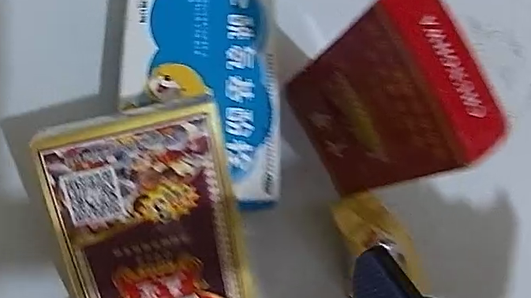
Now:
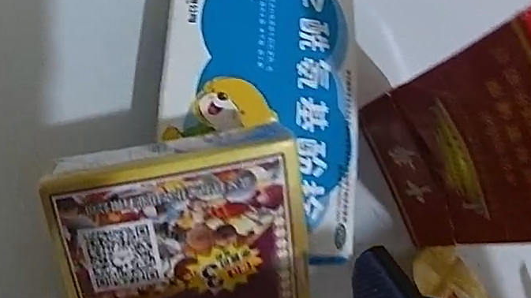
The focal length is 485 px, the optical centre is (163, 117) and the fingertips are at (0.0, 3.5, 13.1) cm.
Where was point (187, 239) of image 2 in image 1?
[140, 180]
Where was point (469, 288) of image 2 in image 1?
[391, 229]
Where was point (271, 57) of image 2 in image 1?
[205, 46]
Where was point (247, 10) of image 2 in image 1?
[185, 11]
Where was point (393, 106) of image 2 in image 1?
[309, 79]
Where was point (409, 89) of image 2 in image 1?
[318, 64]
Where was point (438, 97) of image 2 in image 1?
[337, 68]
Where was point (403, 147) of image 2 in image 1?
[320, 113]
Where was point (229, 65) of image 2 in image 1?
[173, 54]
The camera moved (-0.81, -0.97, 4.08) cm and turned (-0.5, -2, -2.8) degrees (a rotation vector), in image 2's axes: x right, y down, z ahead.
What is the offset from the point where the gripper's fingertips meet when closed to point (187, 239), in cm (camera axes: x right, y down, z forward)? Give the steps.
In image 1: (140, 180)
Lens distortion: small
With the camera's turn undone = (140, 180) rotated by (0.5, 2, 2.8) degrees = (154, 175)
Disparity in y = 175 − 239 = -64 px
Pixels from centre = 175 − 117 = 58 px
Depth = (focal length × move down − pixels from centre × move ahead) / disparity = (485 × (-0.97) − 58 × 4.08) / (-64) = (-470.45 − 236.64) / (-64) = -707.09 / (-64) = 11.0 cm
Right of the camera = (x − centre x) × depth / focal length = (187 − 163) × 11.0 / 485 = 0.5 cm
Down from the camera = (y − centre y) × depth / focal length = (239 − 117) × 11.0 / 485 = 2.8 cm
From the fingertips = (right, down, depth) − fingertips = (0.5, 2.8, 11.0) − (0.0, 3.5, 13.1) = (0.5, -0.7, -2.1) cm
If I closed now, would that point be between the fingertips? maybe
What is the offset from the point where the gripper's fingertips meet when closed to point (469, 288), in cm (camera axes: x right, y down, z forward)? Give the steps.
In image 1: (391, 229)
Lens distortion: too large to triangulate
Depth ≈ 13.0 cm
Right of the camera ≈ 10.2 cm
Down from the camera ≈ 5.7 cm
From the fingertips = (right, down, depth) − fingertips = (10.2, 5.7, 13.0) − (0.0, 3.5, 13.1) = (10.2, 2.2, -0.1) cm
If I closed now, would that point be between the fingertips? no
